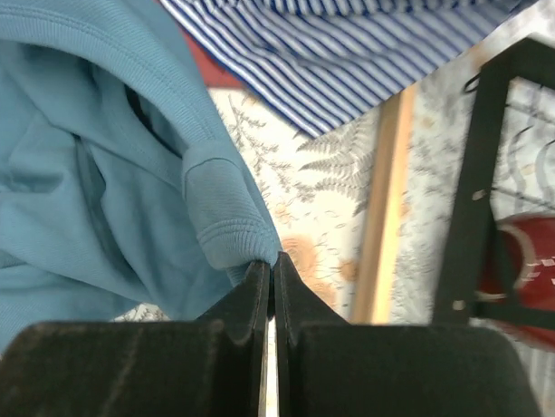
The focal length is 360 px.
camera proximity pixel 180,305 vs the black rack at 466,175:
Pixel 180,305.
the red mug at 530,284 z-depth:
256 mm.
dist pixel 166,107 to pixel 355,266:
224 mm.
